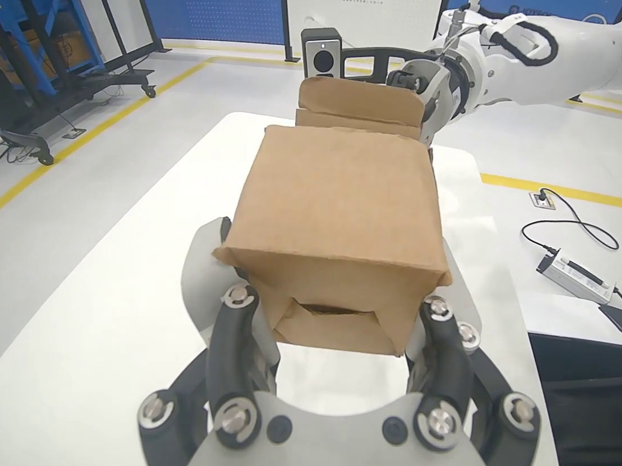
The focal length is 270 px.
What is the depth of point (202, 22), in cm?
266.7
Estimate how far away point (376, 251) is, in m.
0.088
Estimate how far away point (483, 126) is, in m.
2.070
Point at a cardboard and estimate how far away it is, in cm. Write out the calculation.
Pixel: (336, 237)
Edge pixels: (232, 226), (444, 251)
Span in pixels = sqrt((444 - 232)**2 + (251 - 226)**2) = 213 px
Actual span ~ 7.3 cm
Depth = focal length * actual span / span in pixels = 270 * 7.3 / 213 = 9.3 cm
